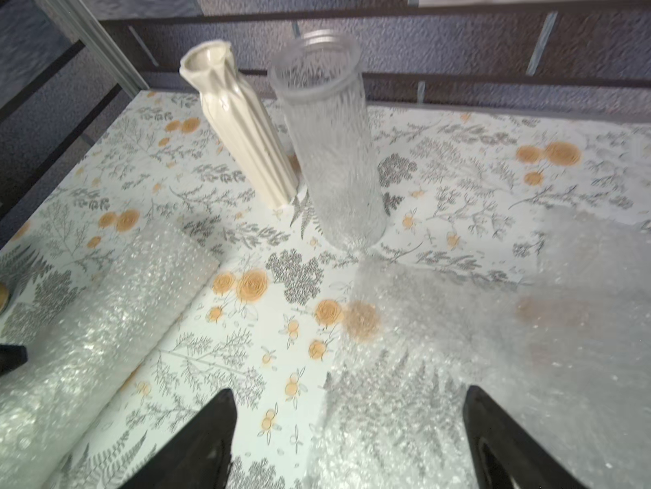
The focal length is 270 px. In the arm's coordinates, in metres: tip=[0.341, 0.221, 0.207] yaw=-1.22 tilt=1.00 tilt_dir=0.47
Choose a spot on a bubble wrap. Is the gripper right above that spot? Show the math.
Bubble wrap: at (21, 425)
Where the gripper would land: (383, 412)
Error right in the image: about -0.313 m
Error up in the image: about -0.012 m
Image right, in the arm's axes = (cos(yaw), sin(yaw)) = (cos(-1.22), sin(-1.22)) = (0.344, -0.939)
Image up, in the arm's axes = (-sin(yaw), cos(yaw)) = (0.939, 0.344)
Move = error right * image right + error up * image up = -0.313 * (0.344, -0.939) + (-0.012) * (0.939, 0.344) = (-0.119, 0.290) m
Target = tip + move = (0.341, 0.221) + (-0.119, 0.290) = (0.222, 0.511) m
Distance to move = sqrt((-0.119)^2 + 0.290^2) = 0.313 m
Lined up (within 0.02 m)? 0.313 >= 0.02, so no
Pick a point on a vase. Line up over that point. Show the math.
Vase: at (233, 109)
Where the gripper would land: (383, 412)
Error right in the image: about -0.129 m
Error up in the image: about 0.249 m
Image right, in the arm's axes = (cos(yaw), sin(yaw)) = (cos(-1.22), sin(-1.22)) = (0.344, -0.939)
Image up, in the arm's axes = (-sin(yaw), cos(yaw)) = (0.939, 0.344)
Move = error right * image right + error up * image up = -0.129 * (0.344, -0.939) + 0.249 * (0.939, 0.344) = (0.189, 0.207) m
Target = tip + move = (0.341, 0.221) + (0.189, 0.207) = (0.530, 0.428) m
Distance to move = sqrt(0.189^2 + 0.207^2) = 0.280 m
Lined up already (within 0.02 m)? 0.280 >= 0.02, so no
